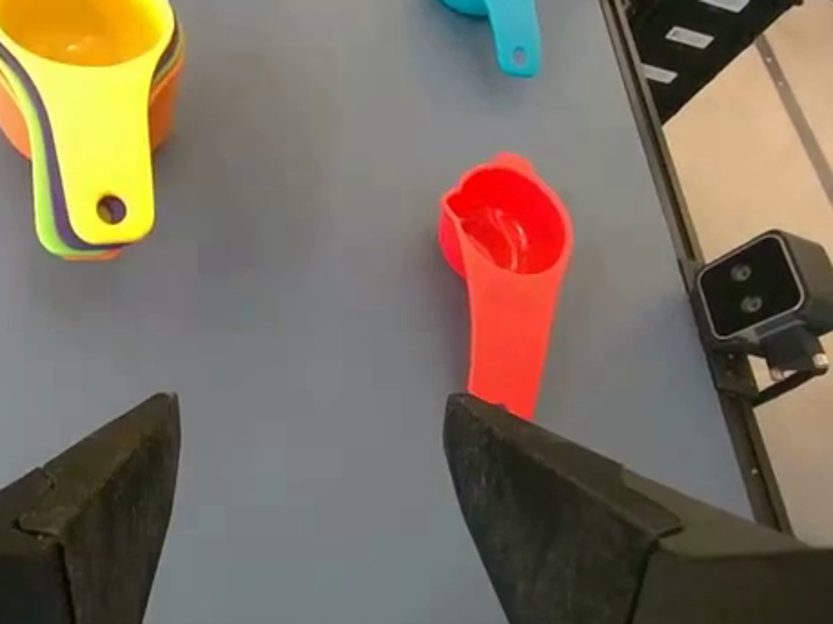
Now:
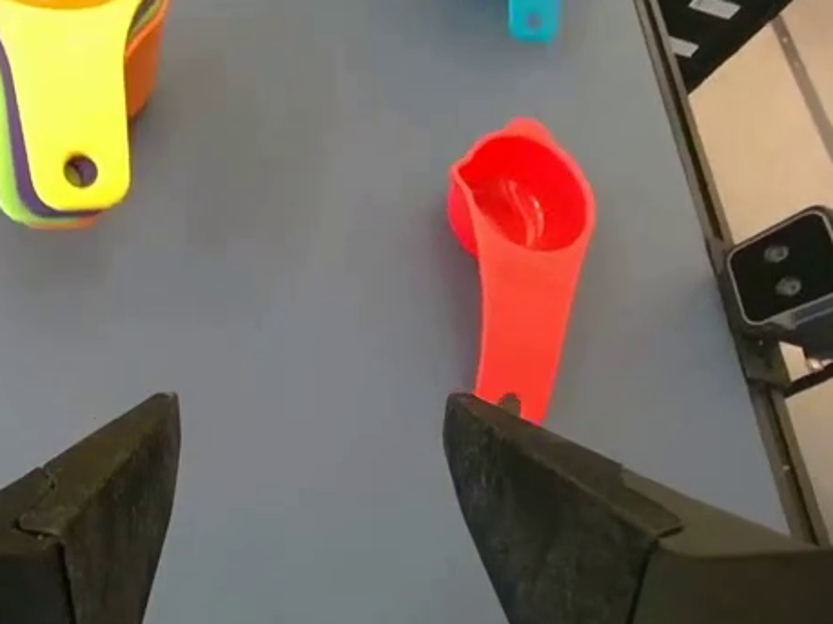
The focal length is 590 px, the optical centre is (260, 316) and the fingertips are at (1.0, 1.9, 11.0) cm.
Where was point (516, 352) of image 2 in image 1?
[502, 366]
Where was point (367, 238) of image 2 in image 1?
[365, 261]
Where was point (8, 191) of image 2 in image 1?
[46, 227]
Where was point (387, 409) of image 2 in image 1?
[385, 416]
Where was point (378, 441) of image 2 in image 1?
[377, 446]
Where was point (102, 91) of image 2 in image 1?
[128, 137]
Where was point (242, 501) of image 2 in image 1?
[249, 500]
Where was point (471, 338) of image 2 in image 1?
[461, 352]
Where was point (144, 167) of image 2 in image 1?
[164, 198]
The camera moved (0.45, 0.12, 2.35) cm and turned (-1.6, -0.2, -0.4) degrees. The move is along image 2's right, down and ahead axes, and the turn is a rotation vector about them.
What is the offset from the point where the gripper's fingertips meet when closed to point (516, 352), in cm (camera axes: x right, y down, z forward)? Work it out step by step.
In image 1: (502, 366)
Lens distortion: small, but the shift is too small to rely on once the turn is undone
Depth ≈ 23.3 cm
Right of the camera = (x - centre x) * depth / focal length = (516 - 260) * 23.3 / 590 = 10.1 cm
Down from the camera = (y - centre y) * depth / focal length = (352 - 316) * 23.3 / 590 = 1.4 cm
From the fingertips = (right, down, depth) - fingertips = (10.1, 1.4, 23.3) - (1.0, 1.9, 11.0) = (9.1, -0.5, 12.3) cm
Between the fingers? no
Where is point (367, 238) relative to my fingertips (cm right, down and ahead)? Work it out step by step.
In image 1: (365, 261)
Lens distortion: small
Without the rotation = (365, 261) rotated by (1.6, 0.2, 0.4) degrees = (368, 245)
Shift in y = 245 - 238 = 7 px, too small to triangulate
Depth ≈ 26.8 cm
Right of the camera = (x - centre x) * depth / focal length = (367 - 260) * 26.8 / 590 = 4.9 cm
Down from the camera = (y - centre y) * depth / focal length = (238 - 316) * 26.8 / 590 = -3.5 cm
From the fingertips = (right, down, depth) - fingertips = (4.9, -3.5, 26.8) - (1.0, 1.9, 11.0) = (3.9, -5.4, 15.8) cm
Between the fingers? no
